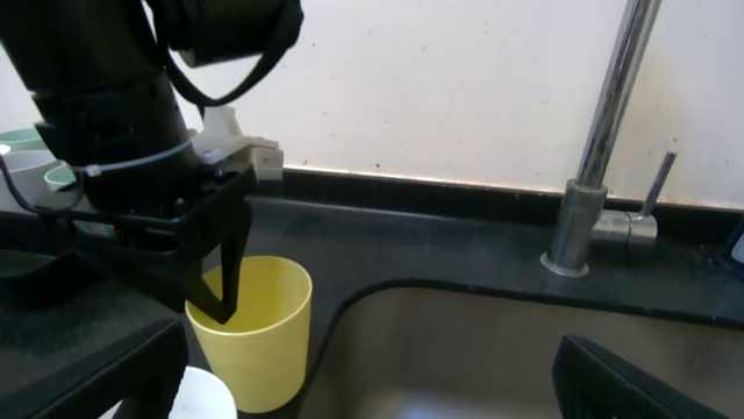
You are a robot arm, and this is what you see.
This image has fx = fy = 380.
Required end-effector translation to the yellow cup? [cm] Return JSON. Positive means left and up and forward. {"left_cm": 6.9, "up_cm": -10.0, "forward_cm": 8.3}
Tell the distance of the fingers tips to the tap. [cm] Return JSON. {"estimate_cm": 35.6}
